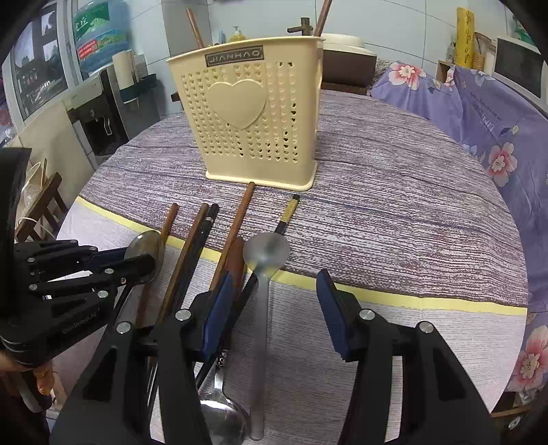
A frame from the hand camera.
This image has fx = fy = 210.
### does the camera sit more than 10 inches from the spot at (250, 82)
no

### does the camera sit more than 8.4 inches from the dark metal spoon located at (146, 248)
no

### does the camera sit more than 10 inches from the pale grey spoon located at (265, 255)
no

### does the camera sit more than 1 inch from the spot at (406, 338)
yes

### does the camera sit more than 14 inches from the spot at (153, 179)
no

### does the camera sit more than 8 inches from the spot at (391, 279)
no

